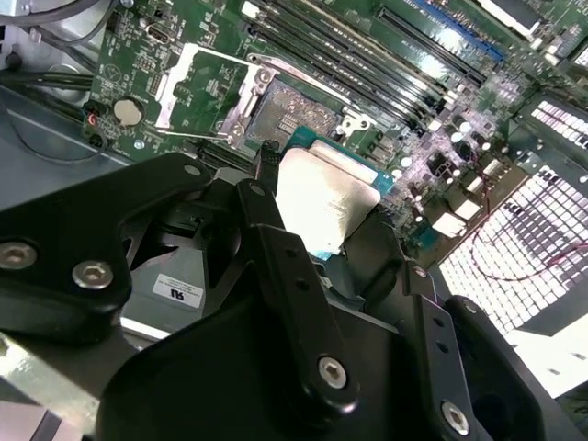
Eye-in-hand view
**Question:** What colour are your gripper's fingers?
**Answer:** Black

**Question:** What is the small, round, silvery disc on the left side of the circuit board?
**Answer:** It is a coin cell battery.

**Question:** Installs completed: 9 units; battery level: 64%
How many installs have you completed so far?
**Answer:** I have completed 9 units so far.

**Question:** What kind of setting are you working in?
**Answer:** Inside an open computer case

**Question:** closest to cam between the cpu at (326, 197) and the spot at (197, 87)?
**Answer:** the cpu

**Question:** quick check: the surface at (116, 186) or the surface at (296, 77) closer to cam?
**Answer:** the surface at (116, 186)

